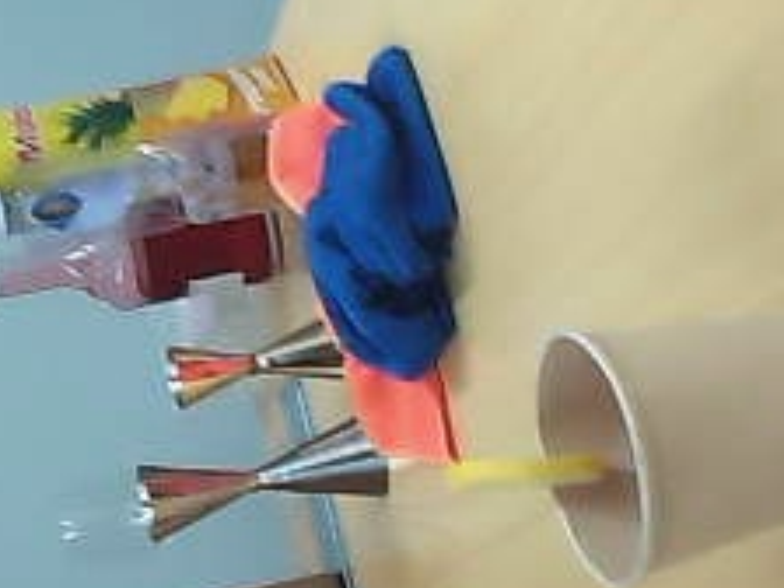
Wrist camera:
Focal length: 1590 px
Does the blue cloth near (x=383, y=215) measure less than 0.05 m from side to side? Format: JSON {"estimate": false}
